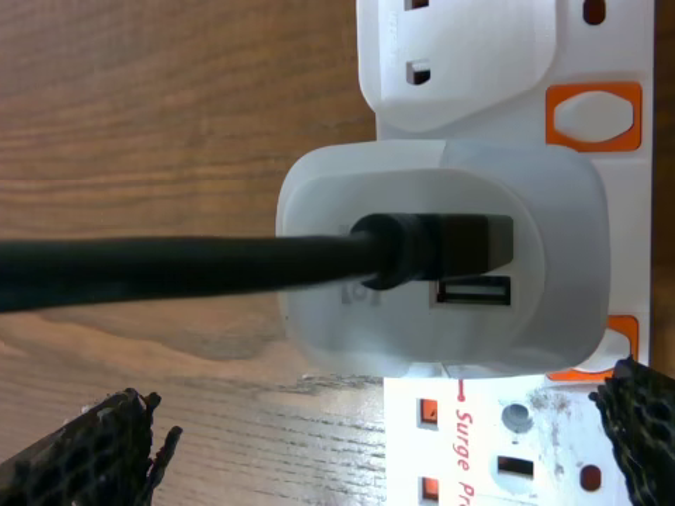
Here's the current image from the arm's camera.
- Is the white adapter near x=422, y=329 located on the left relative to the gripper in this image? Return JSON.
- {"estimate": false}
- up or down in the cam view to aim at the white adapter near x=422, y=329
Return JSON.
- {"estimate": "up"}
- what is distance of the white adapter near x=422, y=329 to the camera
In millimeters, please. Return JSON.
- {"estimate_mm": 87}
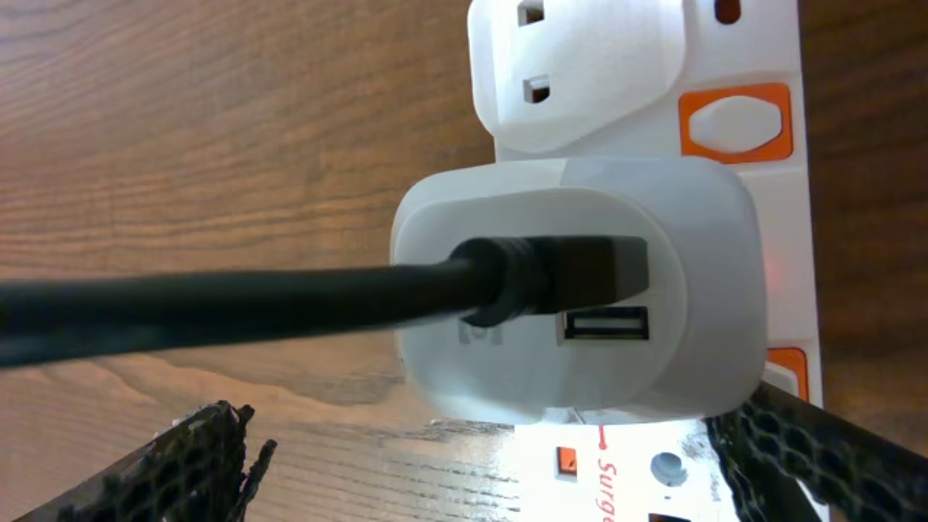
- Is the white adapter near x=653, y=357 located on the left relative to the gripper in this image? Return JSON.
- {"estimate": false}
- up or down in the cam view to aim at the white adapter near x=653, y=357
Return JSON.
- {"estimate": "up"}
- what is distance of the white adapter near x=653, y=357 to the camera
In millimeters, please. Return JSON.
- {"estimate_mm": 71}
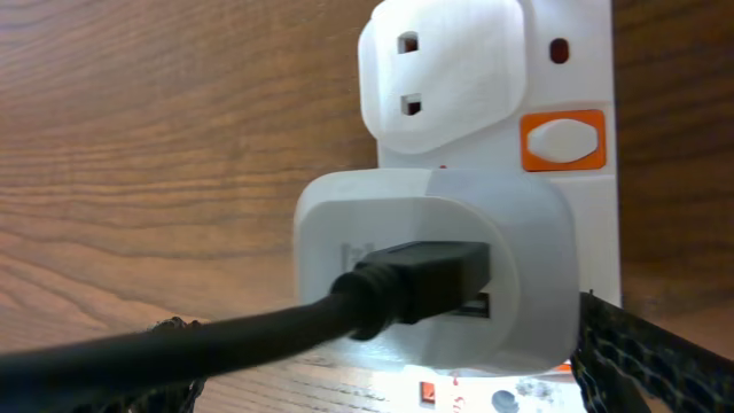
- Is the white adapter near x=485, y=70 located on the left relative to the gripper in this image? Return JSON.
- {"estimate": false}
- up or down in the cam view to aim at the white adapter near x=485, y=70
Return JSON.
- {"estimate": "up"}
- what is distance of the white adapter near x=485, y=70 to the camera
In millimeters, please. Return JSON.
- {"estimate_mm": 98}
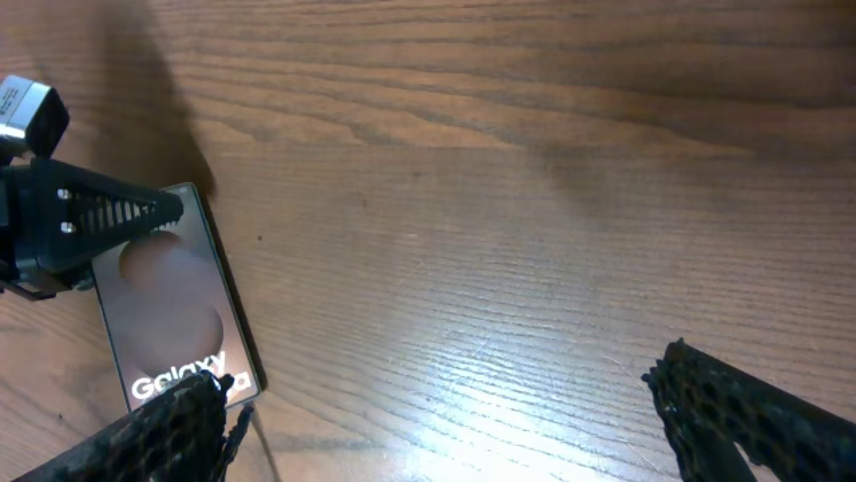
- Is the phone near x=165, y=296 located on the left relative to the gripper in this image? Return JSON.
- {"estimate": true}
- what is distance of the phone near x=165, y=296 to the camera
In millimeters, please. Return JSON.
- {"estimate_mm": 299}
